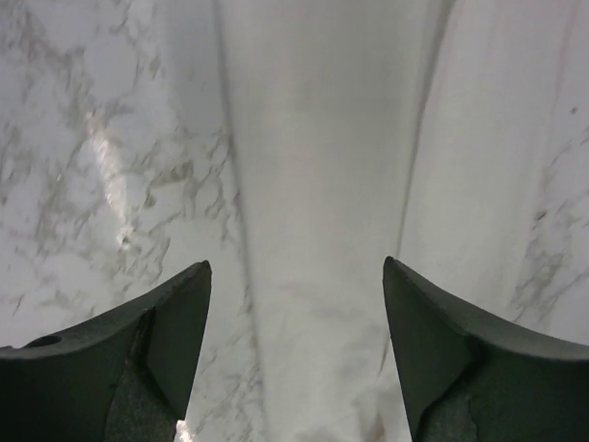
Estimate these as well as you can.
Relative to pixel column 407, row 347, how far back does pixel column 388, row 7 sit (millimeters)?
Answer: 100 mm
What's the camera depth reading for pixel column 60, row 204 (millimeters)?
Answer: 207 mm
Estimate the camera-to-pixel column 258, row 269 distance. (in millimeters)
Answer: 252 mm
